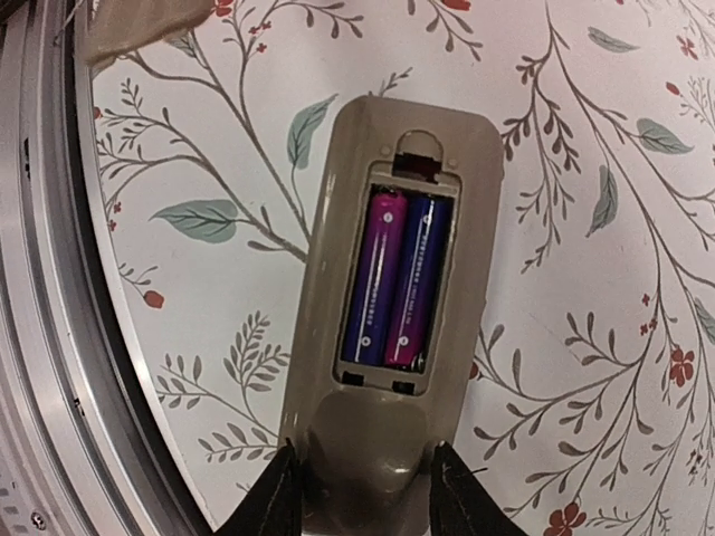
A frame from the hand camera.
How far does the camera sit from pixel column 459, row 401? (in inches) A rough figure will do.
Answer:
4 in.
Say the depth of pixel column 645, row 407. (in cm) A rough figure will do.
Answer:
11 cm.
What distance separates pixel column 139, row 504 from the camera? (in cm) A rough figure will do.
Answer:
11 cm.
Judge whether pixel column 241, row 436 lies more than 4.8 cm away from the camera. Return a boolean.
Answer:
True
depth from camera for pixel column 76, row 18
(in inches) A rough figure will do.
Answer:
5 in.
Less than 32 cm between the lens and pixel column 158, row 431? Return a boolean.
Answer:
True
